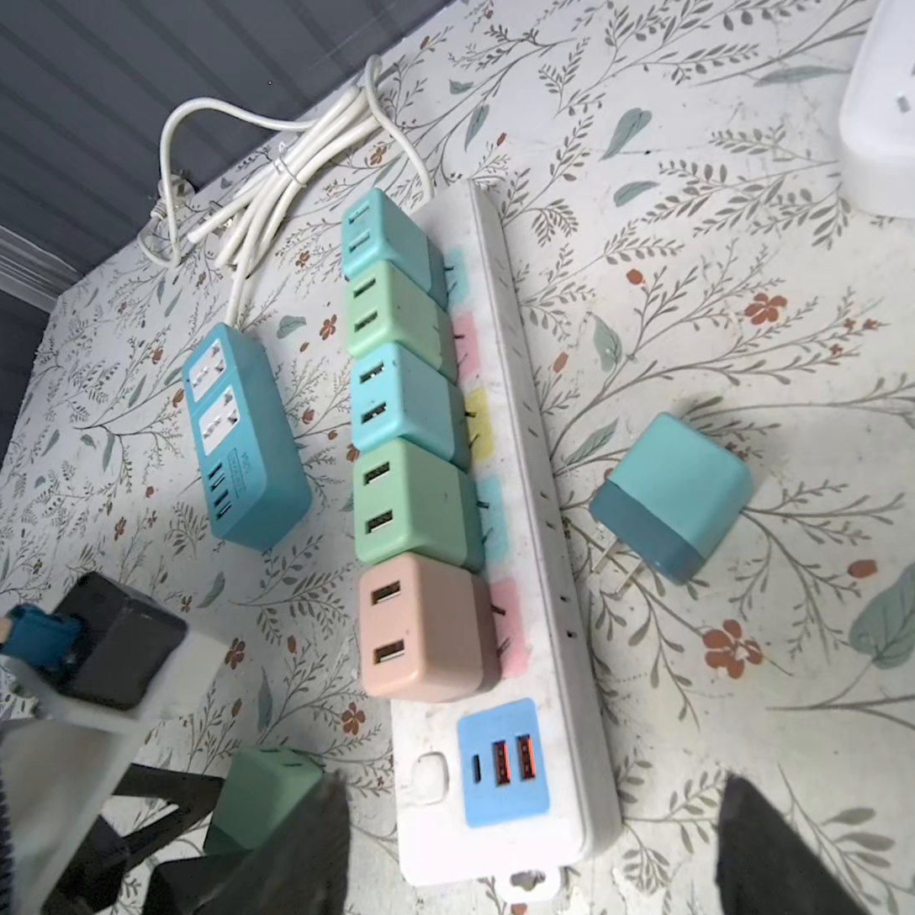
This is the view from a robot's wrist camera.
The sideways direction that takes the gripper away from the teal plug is left.
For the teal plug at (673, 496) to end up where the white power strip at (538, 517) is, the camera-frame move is 47 mm to the left, 8 mm down and 27 mm forward.
